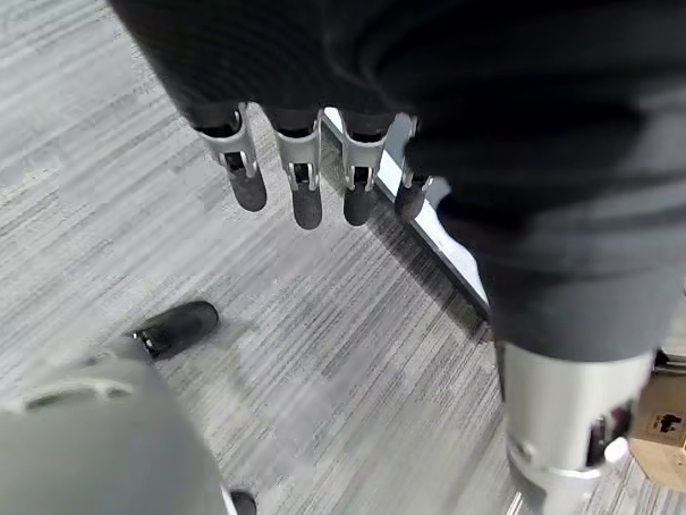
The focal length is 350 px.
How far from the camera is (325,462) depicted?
0.579 m

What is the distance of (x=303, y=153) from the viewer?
0.483 feet

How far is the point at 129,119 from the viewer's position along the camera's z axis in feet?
1.827

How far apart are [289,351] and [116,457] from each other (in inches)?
15.28

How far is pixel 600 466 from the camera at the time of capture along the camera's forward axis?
7.4 cm

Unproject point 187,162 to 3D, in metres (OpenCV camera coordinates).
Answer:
(-0.242, -0.147, 0.578)

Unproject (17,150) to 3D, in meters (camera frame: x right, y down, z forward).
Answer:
(-0.438, -0.144, 0.503)

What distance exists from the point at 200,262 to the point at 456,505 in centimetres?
64.5

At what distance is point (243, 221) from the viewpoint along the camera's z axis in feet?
1.952

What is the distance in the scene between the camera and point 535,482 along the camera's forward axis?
3.25 inches

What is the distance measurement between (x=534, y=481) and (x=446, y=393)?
0.643 m

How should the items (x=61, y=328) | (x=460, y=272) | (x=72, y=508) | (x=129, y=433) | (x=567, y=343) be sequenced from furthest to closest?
(x=460, y=272), (x=61, y=328), (x=129, y=433), (x=72, y=508), (x=567, y=343)

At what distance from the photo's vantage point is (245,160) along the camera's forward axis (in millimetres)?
140

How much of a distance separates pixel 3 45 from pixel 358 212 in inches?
25.06

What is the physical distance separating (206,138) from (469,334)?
0.692m

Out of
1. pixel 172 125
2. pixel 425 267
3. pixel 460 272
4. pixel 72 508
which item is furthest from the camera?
pixel 425 267

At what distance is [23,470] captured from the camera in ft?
0.604

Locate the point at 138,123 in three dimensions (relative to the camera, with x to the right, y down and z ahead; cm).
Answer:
(-30.5, -20.1, 56.1)

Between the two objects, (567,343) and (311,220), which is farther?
(311,220)

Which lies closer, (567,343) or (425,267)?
(567,343)

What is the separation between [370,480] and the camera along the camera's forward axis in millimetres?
597

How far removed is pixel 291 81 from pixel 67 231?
57.1 centimetres

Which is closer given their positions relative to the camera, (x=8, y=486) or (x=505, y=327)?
(x=505, y=327)
